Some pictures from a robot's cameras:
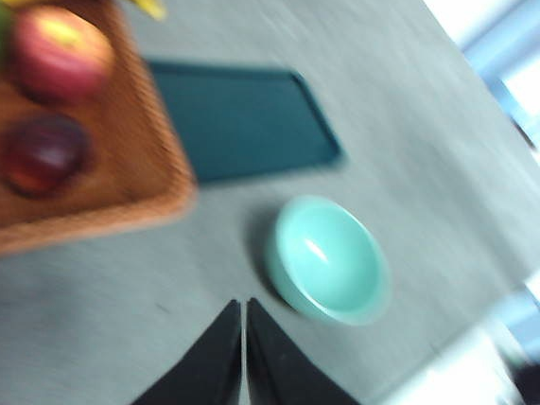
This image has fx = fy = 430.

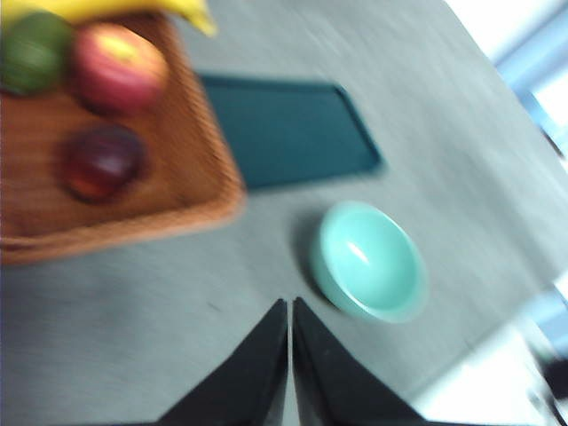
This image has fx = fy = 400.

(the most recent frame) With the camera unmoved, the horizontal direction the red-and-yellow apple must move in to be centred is right.
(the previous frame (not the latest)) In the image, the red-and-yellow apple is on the left.
